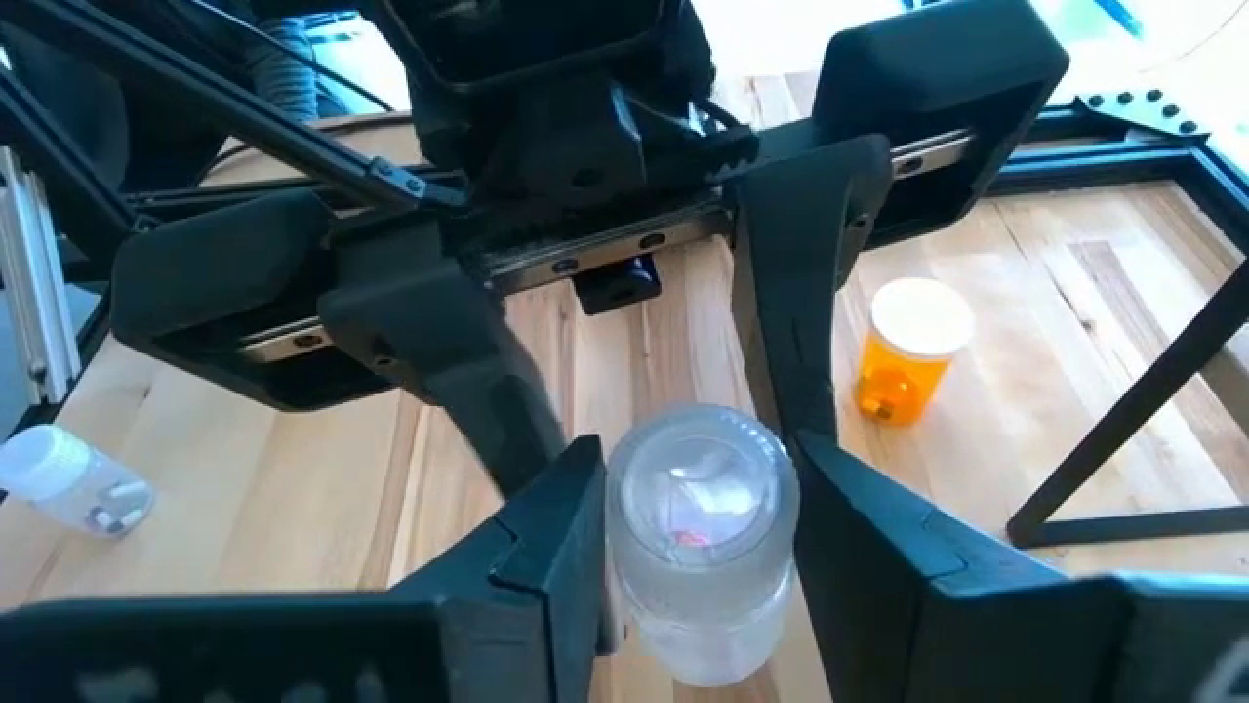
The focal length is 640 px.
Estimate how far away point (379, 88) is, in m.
0.57
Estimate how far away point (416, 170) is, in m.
0.46
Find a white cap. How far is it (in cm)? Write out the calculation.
Location: (45, 455)
Edge pixels: (45, 426), (45, 498)
Span in the image = 498 − 426 = 72 px
Physical span ≈ 3.3 cm
Distance from the camera = focal length × physical span / span in the image = 640 × 3.3 / 72 = 29.3 cm
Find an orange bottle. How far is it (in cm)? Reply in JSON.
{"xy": [922, 311], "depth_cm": 29.2}
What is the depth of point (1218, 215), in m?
0.40
